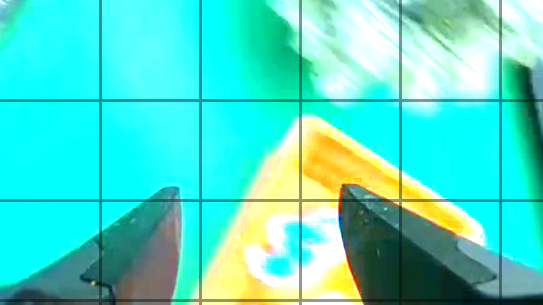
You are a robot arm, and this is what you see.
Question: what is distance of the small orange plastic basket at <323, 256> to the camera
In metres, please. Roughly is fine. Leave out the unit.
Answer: 0.26

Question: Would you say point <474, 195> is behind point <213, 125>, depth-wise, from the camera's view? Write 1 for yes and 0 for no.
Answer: 1

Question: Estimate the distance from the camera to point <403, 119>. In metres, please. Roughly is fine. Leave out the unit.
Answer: 0.29

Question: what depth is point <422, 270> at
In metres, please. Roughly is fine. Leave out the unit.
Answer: 0.07

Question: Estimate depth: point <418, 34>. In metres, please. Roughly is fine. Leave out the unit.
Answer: 0.17

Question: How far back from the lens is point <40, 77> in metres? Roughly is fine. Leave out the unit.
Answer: 0.21

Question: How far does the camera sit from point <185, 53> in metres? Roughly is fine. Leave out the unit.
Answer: 0.24

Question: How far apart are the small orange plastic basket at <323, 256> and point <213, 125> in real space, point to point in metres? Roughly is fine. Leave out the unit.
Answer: 0.10

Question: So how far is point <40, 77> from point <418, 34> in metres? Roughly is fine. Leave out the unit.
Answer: 0.19

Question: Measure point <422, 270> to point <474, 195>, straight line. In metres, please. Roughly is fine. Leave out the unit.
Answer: 0.26

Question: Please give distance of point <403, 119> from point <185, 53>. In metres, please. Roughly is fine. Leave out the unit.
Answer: 0.15

